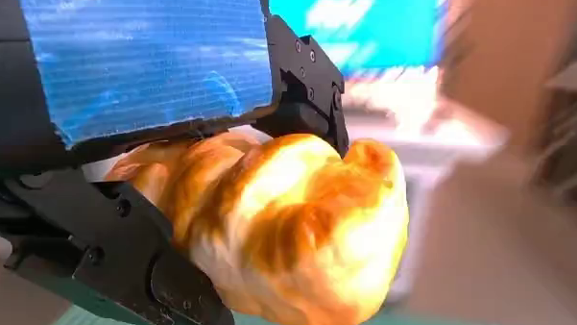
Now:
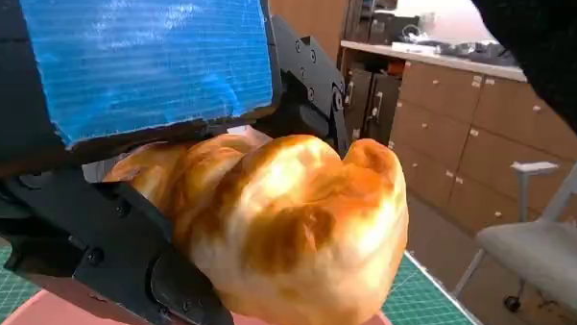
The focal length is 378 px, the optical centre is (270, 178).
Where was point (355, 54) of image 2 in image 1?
[567, 93]
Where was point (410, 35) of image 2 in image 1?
out of view
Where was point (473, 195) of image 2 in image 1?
out of view
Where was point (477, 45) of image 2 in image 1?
out of view
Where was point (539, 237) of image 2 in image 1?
out of view
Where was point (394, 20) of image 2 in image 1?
out of view
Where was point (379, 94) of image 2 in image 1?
out of view
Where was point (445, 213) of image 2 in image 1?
out of view
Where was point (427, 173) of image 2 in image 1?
out of view
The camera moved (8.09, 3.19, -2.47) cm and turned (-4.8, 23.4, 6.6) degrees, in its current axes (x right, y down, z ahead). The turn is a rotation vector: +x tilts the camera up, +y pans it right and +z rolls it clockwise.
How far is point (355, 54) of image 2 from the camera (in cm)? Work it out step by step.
In image 1: (567, 93)
Lens distortion: small
Corrected for the turn = (567, 93) rotated by (4.8, -23.4, -6.6) degrees = (363, 58)
Disparity in x = 363 − 355 = 8 px, too small to triangulate
Depth ≈ 318.3 cm
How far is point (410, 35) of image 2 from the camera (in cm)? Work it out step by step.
In image 1: out of view, so can't triangulate
Depth ≈ 284.3 cm
